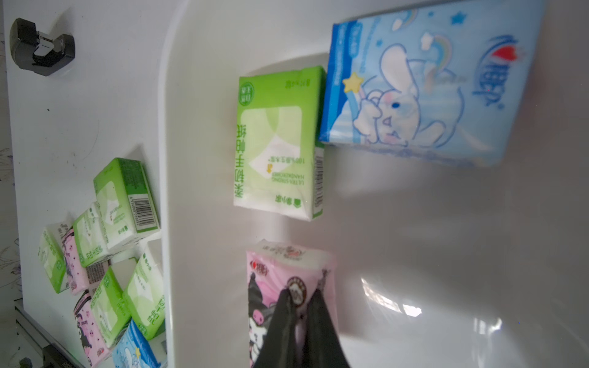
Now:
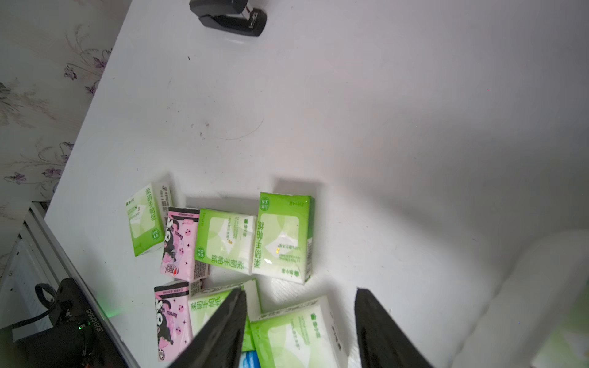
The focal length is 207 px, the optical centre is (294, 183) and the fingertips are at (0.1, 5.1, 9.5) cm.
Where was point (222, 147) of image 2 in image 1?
[86, 164]
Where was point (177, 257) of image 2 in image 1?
[72, 273]
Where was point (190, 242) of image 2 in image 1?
[74, 255]
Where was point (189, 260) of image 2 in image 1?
[79, 270]
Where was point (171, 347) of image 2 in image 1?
[91, 351]
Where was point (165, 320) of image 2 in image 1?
[82, 331]
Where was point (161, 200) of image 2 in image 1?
[60, 235]
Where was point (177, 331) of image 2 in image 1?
[91, 335]
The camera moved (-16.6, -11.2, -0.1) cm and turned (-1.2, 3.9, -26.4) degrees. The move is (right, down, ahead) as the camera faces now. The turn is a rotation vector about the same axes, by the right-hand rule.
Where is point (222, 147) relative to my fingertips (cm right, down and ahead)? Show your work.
In image 1: (86, 164)
Lens distortion: small
Without the rotation = (86, 164) rotated by (1.2, -3.9, 26.4) degrees = (89, 57)
Shift in x = 89 − 222 = -133 px
Pixels from centre = 89 − 294 = -205 px
Depth = (focal length × move right − pixels from centre × move ahead) ÷ shift = (207 × (-16.6) − (-205) × (-0.1)) ÷ (-133) = (-3436.2 − 20.5) ÷ (-133) = -3456.7 ÷ (-133) = 26.0 cm
Right of the camera ≈ -9.0 cm
Down from the camera ≈ -4.2 cm
From the fingertips = (right, down, depth) − fingertips = (-9.0, -4.2, 26.0) − (0.1, 5.1, 9.5) = (-9.1, -9.3, 16.5) cm
Between the fingers? no
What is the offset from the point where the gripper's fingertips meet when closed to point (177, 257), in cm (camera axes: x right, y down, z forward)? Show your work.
In image 1: (72, 273)
Lens distortion: small
Without the rotation = (72, 273) rotated by (1.2, -3.9, 26.4) degrees = (22, 156)
Shift in x = 22 − 177 = -155 px
Pixels from centre = 22 − 294 = -272 px
Depth = (focal length × move right − pixels from centre × move ahead) ÷ shift = (207 × (-16.6) − (-272) × (-0.1)) ÷ (-155) = (-3436.2 − 27.2) ÷ (-155) = -3463.4 ÷ (-155) = 22.3 cm
Right of the camera ≈ -12.6 cm
Down from the camera ≈ 7.5 cm
From the fingertips = (right, down, depth) − fingertips = (-12.6, 7.5, 22.3) − (0.1, 5.1, 9.5) = (-12.7, 2.4, 12.8) cm
Between the fingers? no
